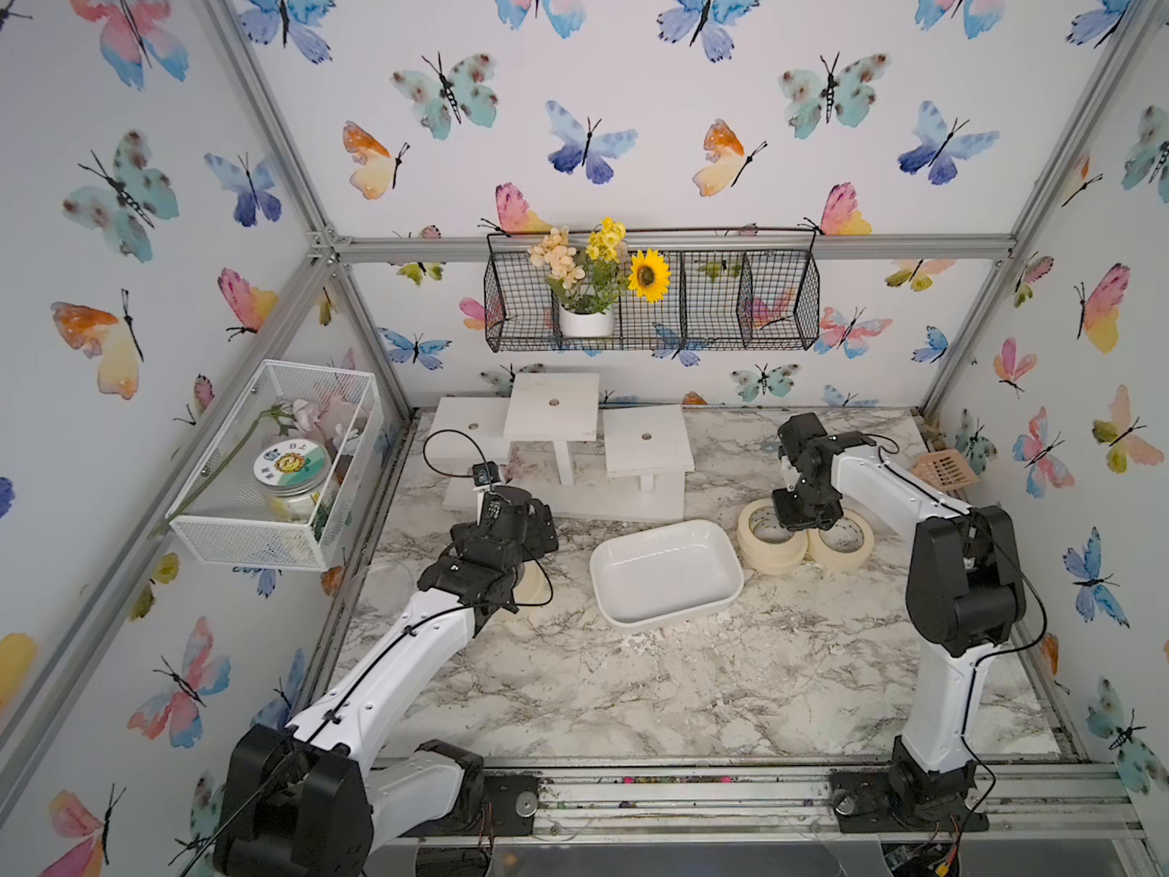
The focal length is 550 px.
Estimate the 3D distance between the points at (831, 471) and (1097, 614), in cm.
48.2
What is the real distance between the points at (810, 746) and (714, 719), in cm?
14.1
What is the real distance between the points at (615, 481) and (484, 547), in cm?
47.4
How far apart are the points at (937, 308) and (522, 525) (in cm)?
90.0
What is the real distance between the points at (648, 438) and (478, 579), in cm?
45.8
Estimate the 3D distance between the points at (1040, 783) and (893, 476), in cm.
54.1
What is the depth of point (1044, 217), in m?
0.895
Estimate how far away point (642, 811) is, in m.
0.749
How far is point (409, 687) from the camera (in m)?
0.489
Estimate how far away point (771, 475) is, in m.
1.127
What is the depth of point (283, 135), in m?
0.811
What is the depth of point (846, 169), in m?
0.880
